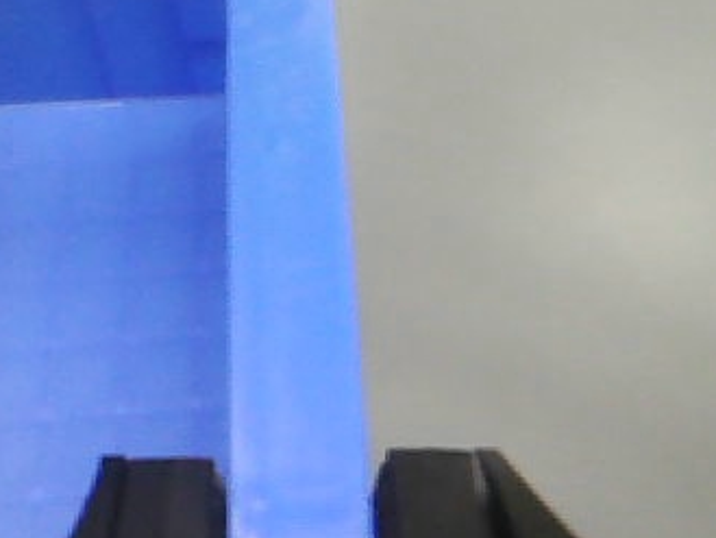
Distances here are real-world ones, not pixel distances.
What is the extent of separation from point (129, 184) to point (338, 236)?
0.20m

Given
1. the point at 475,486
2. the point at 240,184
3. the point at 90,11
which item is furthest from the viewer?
the point at 90,11

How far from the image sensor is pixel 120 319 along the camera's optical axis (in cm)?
31.2

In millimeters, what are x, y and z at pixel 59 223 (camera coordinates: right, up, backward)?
(-89, 14, -318)

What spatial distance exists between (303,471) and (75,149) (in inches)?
9.35

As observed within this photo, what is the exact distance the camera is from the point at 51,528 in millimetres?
281

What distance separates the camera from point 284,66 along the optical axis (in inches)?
5.76

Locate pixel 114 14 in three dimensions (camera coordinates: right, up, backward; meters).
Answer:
(-0.067, 0.070, -0.292)

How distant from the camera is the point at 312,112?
5.67 inches

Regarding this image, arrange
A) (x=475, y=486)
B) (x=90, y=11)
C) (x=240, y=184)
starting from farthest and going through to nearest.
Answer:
(x=90, y=11) > (x=240, y=184) > (x=475, y=486)

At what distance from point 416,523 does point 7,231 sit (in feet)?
0.76

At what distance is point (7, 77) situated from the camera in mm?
312

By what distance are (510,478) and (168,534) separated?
0.04 meters

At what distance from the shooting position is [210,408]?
0.978 ft

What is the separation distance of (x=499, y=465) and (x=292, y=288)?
0.102 feet

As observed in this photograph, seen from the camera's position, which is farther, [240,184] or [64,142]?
[64,142]

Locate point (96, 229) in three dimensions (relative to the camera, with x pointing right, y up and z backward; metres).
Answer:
(-0.078, 0.012, -0.319)

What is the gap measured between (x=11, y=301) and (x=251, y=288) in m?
0.19

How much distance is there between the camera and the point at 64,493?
28.2cm

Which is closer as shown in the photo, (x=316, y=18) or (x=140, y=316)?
(x=316, y=18)

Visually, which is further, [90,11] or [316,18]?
[90,11]

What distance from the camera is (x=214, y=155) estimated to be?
1.078ft

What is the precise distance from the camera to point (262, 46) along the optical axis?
0.487 ft
